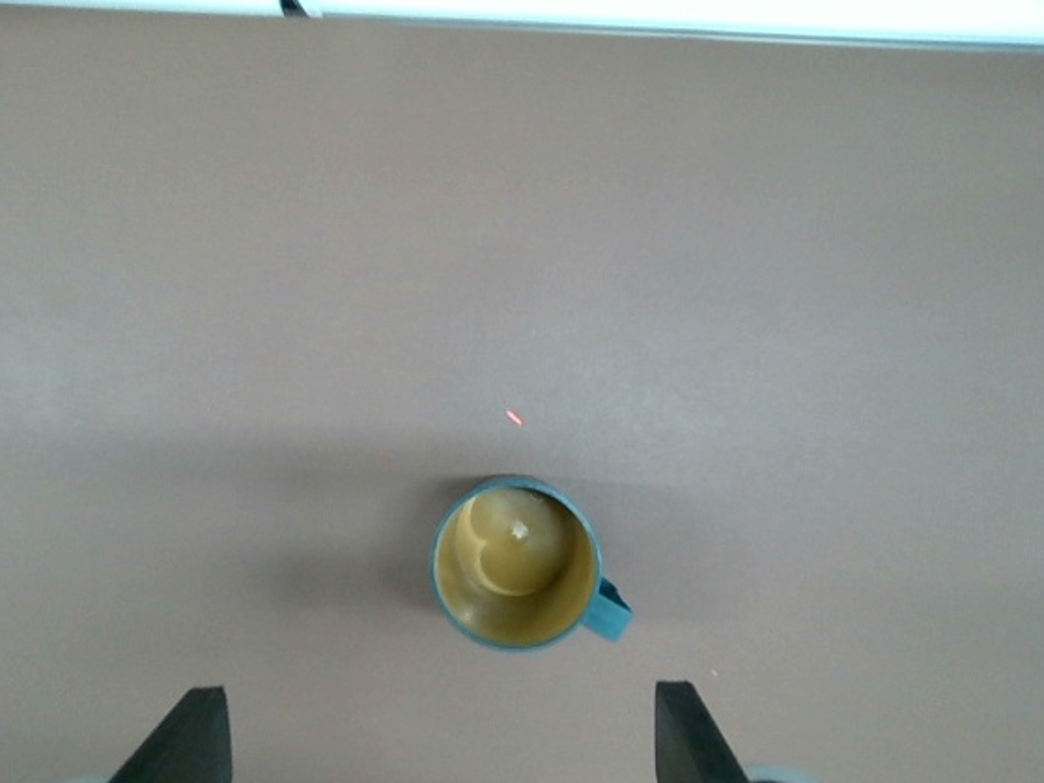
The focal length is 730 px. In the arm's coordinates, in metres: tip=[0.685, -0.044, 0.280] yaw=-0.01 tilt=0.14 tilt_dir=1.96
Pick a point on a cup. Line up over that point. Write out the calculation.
Cup: at (516, 555)
Spot straight below the gripper: (493, 540)
Gap right in the image ≈ 0.013 m
Gap up in the image ≈ -0.009 m
Image right, in the arm's axes = (cos(yaw), sin(yaw)) = (cos(-0.01), sin(-0.01)) = (1.000, -0.010)
Image up, in the arm's axes = (-sin(yaw), cos(yaw)) = (0.010, 1.000)
Move = gap right × image right + gap up × image up = 0.013 × (1.000, -0.010) + (-0.009) × (0.010, 1.000) = (0.013, -0.009) m
Target = tip + move = (0.685, -0.044) + (0.013, -0.009) = (0.698, -0.053) m
Length of the move = √(0.013² + (-0.009)²) = 0.016 m
Already lined up (within 0.02 m)? 0.016 < 0.02, so yes
